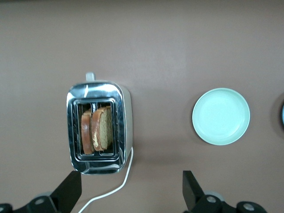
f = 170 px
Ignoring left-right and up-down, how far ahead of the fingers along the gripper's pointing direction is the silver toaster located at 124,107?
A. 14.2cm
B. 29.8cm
B
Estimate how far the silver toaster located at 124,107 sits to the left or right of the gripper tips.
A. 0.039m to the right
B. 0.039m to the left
B
